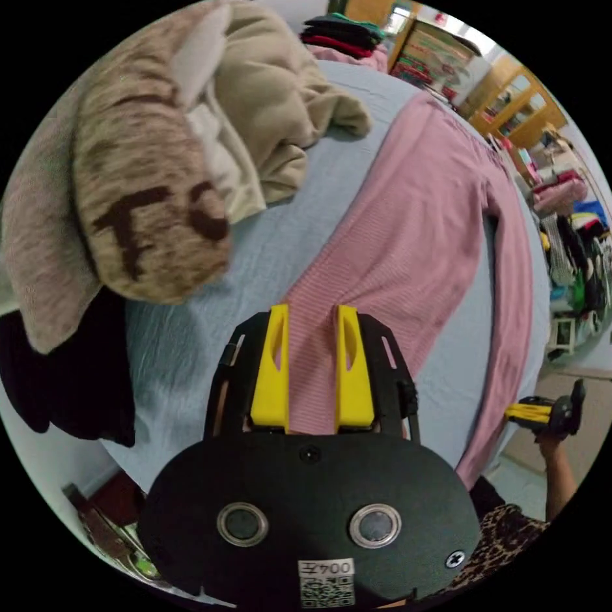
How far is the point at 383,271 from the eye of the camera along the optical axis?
0.163 metres

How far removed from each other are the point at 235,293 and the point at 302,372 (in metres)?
0.092

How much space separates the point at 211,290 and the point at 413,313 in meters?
0.195

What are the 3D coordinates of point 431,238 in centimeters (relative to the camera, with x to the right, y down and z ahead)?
(14.3, -7.8, 17.4)

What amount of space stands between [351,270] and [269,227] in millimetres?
88

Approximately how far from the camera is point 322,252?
163mm

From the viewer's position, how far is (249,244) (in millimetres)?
164

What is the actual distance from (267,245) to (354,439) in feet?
0.529

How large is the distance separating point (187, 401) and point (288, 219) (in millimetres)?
208

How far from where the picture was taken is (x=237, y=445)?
0.045 metres

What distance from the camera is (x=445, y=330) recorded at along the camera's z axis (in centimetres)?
17.5

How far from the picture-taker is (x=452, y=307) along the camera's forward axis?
0.569 ft

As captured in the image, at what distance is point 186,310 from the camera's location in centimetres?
15.6

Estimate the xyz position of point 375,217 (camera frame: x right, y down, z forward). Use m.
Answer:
(0.071, -0.092, 0.169)

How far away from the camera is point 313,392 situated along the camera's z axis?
15.3 centimetres

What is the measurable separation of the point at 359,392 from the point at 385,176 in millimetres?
229

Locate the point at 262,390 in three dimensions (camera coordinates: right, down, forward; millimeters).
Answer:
(-18, 35, 70)

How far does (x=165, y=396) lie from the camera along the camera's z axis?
0.484ft
